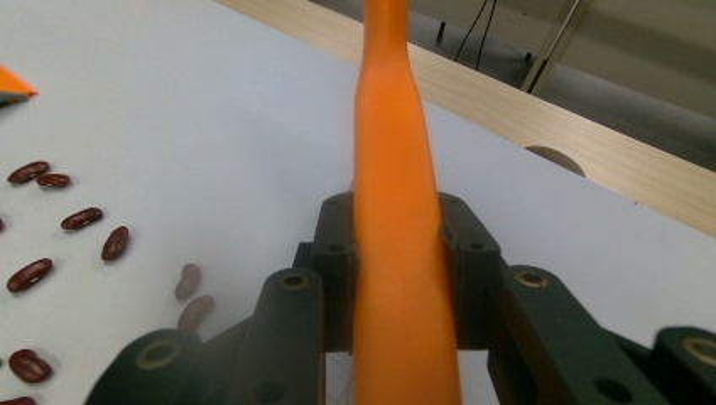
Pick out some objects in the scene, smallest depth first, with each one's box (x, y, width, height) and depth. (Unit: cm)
dark red kidney bean: [8, 349, 44, 34], 12.7 cm
dark red kidney bean: [177, 295, 37, 36], 14.6 cm
dark red kidney bean: [7, 258, 45, 34], 14.6 cm
dark red kidney bean: [176, 263, 25, 37], 15.5 cm
dark red kidney bean: [101, 226, 29, 34], 15.8 cm
dark red kidney bean: [61, 208, 42, 22], 16.5 cm
dark red kidney bean: [35, 174, 36, 15], 17.7 cm
dark red kidney bean: [7, 160, 44, 24], 17.9 cm

